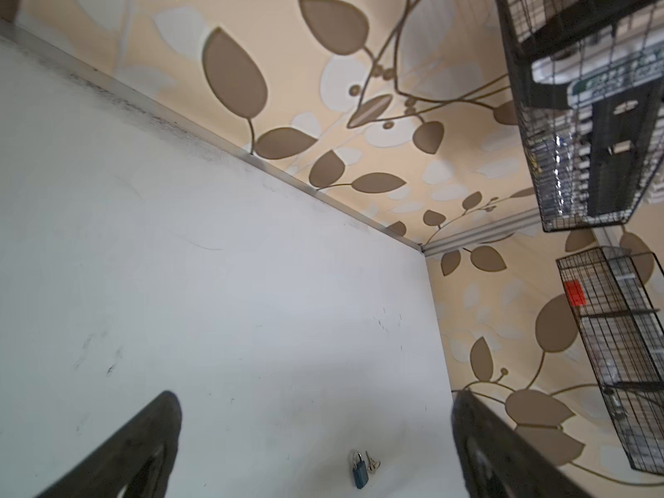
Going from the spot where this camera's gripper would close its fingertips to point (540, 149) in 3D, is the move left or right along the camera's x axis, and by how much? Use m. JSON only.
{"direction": "right", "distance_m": 0.209}

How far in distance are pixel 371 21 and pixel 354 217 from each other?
38.4cm

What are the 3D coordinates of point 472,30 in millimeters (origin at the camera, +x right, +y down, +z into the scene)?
(160, -234, 327)

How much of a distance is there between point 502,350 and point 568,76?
2.424 feet

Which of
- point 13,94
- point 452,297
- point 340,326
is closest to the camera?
point 13,94

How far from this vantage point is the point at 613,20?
0.594 feet

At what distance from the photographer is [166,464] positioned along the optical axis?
3.29 inches

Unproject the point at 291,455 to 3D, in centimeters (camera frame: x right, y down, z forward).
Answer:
(-5.2, 24.6, 35.3)

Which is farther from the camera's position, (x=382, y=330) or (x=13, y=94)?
(x=382, y=330)

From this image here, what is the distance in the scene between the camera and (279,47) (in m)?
0.316

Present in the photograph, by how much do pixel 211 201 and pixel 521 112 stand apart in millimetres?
347

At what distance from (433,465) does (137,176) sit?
0.731m

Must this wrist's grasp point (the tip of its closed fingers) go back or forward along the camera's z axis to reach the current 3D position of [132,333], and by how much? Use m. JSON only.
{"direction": "forward", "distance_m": 0.164}

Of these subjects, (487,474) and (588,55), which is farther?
(588,55)

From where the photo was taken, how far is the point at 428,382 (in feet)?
2.243

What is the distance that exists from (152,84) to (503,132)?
0.536m

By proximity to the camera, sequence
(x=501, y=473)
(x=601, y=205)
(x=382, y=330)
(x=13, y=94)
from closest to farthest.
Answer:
(x=501, y=473)
(x=13, y=94)
(x=601, y=205)
(x=382, y=330)

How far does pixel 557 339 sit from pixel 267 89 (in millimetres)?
836

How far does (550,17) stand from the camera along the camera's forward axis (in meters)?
0.190

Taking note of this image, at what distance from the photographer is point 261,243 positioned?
0.408 m

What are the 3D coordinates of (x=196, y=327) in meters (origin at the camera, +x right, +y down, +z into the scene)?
(-0.152, 0.082, 0.305)

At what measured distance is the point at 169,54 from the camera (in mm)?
307

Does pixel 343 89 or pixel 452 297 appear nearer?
pixel 343 89

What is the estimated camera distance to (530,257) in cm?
78.4

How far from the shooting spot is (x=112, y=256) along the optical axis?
26.2 cm

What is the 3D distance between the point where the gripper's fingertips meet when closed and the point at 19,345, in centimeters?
25.8

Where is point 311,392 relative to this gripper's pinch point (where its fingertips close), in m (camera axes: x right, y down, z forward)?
(-0.026, 0.144, 0.309)
